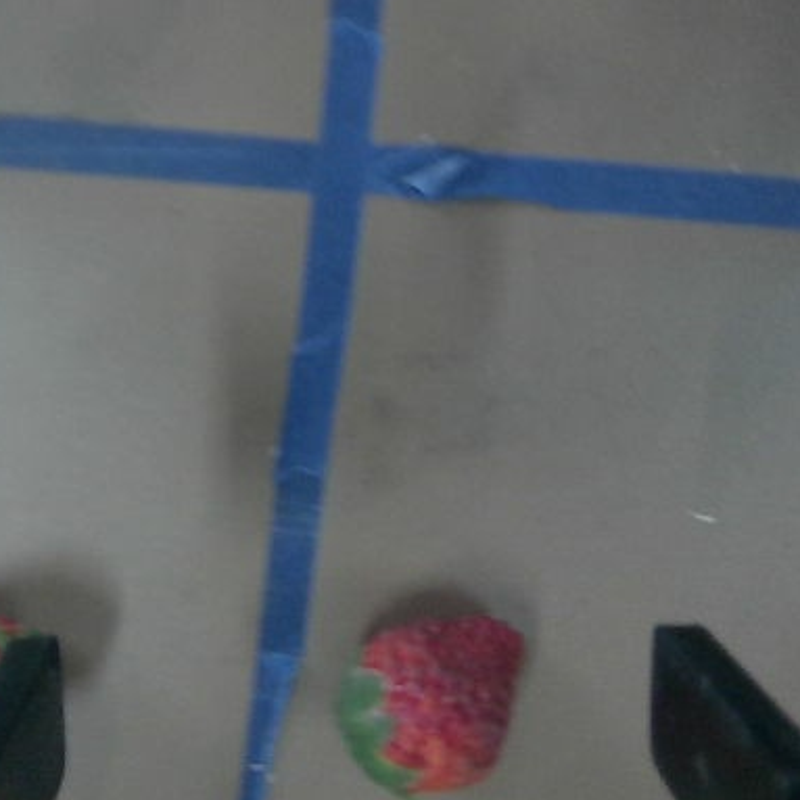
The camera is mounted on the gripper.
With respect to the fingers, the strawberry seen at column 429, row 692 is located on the right.
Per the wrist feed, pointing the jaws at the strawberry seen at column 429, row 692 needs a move down.
